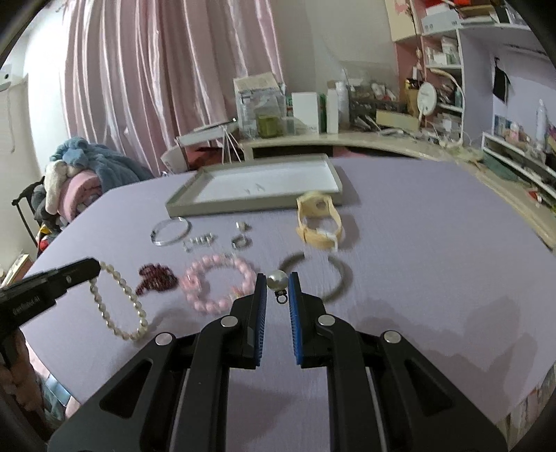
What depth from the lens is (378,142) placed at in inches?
27.84

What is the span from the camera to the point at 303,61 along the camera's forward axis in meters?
0.92

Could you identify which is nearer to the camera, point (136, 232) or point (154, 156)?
point (136, 232)

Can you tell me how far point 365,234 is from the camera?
0.26m

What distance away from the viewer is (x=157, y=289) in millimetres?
216

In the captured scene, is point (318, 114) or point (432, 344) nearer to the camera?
point (432, 344)

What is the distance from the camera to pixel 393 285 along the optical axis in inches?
7.36

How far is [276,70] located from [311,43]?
0.903 feet

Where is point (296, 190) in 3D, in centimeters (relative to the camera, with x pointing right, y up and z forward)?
(3.4, 6.5, 38.2)

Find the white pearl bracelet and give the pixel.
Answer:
[117,302]

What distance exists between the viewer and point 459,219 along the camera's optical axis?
0.838 ft

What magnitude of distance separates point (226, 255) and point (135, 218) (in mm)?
281

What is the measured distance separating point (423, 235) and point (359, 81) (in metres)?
1.02

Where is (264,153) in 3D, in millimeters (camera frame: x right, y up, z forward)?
(-53, 306, 868)

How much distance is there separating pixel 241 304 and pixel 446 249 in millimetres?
264

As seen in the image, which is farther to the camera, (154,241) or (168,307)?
(154,241)

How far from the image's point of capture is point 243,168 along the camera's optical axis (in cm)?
48.4

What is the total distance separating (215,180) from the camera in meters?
0.48
